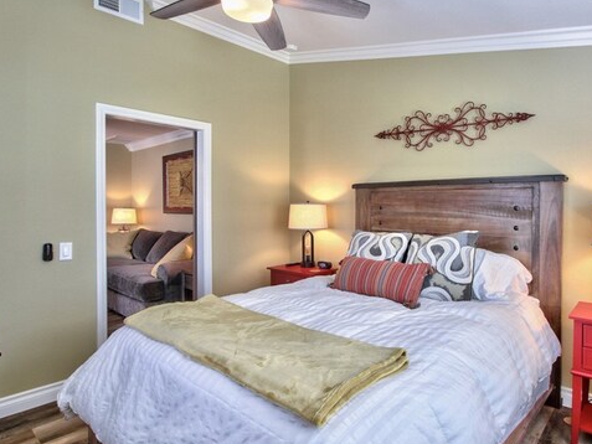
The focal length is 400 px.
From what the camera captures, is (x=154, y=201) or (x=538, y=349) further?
(x=154, y=201)

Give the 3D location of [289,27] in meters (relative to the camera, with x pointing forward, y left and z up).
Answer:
(3.21, 0.04, 1.55)

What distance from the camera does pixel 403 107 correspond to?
3334mm

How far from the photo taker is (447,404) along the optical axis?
128 cm

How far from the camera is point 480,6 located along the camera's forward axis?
2.49 metres

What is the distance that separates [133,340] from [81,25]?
2.19 meters

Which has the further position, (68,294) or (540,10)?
(68,294)

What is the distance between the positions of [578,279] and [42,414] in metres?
3.56

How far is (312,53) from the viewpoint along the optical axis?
379cm

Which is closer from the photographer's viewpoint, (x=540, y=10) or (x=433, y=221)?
(x=540, y=10)

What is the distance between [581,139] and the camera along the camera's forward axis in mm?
2523

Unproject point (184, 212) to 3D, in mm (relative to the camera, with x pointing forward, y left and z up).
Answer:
(5937, 1584, 137)

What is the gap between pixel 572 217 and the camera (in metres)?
2.54

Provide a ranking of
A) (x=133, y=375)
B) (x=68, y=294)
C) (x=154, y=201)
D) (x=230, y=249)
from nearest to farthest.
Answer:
1. (x=133, y=375)
2. (x=68, y=294)
3. (x=230, y=249)
4. (x=154, y=201)

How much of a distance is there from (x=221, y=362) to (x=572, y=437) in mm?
2006

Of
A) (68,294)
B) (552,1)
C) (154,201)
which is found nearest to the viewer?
(552,1)

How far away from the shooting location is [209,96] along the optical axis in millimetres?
3493

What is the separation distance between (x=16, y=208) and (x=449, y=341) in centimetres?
261

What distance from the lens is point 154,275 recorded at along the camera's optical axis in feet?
14.9

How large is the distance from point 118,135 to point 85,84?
12.4ft

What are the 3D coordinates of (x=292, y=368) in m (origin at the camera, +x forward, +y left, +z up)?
(1.34, 0.01, -0.48)

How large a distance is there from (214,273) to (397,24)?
2492mm

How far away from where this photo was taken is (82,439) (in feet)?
7.80
